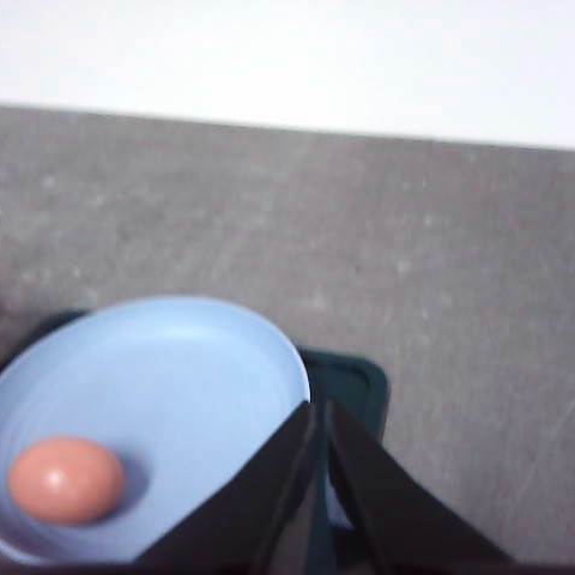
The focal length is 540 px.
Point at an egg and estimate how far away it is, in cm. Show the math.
Location: (66, 480)
Edge pixels: (65, 436), (65, 525)
Size in pixels = 525 − 436 = 89 px
True size ≈ 4.4 cm
Depth = focal length × true size ÷ size in pixels = 540 × 4.4 ÷ 89 = 26.7 cm
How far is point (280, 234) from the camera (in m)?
0.532
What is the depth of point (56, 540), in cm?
28.0
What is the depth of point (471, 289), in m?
0.461
